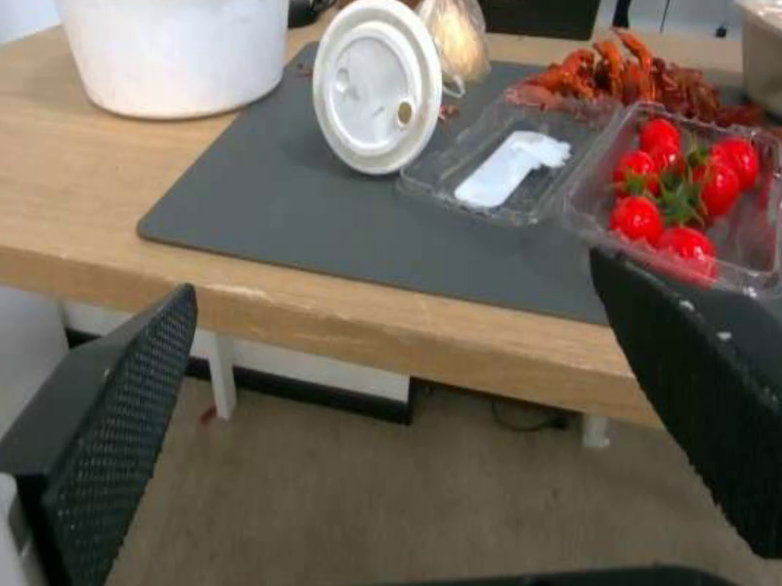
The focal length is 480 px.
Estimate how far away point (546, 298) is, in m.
0.248
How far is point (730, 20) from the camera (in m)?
2.476
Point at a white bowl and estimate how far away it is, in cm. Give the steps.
Location: (173, 20)
Edge pixels: (65, 28), (285, 28)
Size in the image = 285 - 65 = 220 px
Actual size ≈ 18.5 cm
Depth = focal length × actual size / size in the image = 480 × 18.5 / 220 = 40.4 cm
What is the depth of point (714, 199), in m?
0.295
